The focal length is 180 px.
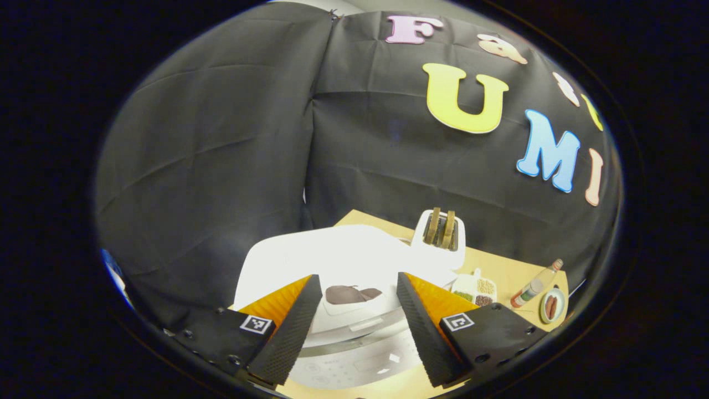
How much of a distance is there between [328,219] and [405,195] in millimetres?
487

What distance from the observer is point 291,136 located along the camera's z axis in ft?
2.339

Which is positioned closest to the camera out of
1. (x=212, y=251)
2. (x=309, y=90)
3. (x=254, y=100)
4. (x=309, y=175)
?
(x=254, y=100)

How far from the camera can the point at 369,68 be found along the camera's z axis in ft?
1.839

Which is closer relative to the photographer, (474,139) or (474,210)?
(474,139)

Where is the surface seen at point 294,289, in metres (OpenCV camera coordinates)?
(-0.047, 0.076, 0.116)

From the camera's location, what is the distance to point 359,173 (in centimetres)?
80.3

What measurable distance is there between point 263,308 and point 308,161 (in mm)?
915

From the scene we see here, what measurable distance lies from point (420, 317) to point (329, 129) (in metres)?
0.859

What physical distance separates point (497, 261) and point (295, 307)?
2.539 feet

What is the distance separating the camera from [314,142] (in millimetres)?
846

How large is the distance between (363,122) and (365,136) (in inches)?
2.71

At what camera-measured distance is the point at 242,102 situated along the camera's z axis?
1.542ft

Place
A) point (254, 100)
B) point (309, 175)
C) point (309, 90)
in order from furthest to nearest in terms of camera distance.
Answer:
point (309, 175) > point (309, 90) > point (254, 100)

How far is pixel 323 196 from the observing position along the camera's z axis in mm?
965

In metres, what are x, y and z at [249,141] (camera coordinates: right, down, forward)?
(-0.425, -0.279, 0.577)

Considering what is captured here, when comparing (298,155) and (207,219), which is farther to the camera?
(298,155)

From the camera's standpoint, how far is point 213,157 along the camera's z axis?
19.08 inches

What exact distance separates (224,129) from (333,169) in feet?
1.837

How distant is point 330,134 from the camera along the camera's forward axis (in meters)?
0.788

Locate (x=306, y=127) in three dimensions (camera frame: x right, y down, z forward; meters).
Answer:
(-0.236, -0.409, 0.748)

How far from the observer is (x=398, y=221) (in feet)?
2.660
